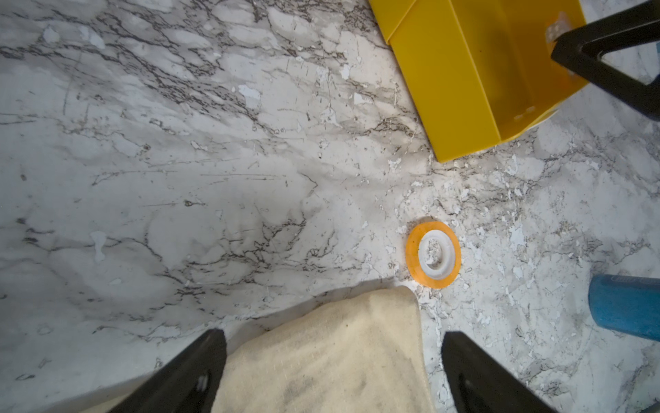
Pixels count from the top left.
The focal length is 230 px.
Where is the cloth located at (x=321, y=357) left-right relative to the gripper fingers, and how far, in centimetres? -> left 0.8
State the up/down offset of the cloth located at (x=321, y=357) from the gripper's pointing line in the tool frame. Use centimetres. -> down 6.6
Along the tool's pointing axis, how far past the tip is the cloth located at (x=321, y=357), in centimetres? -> 3.6
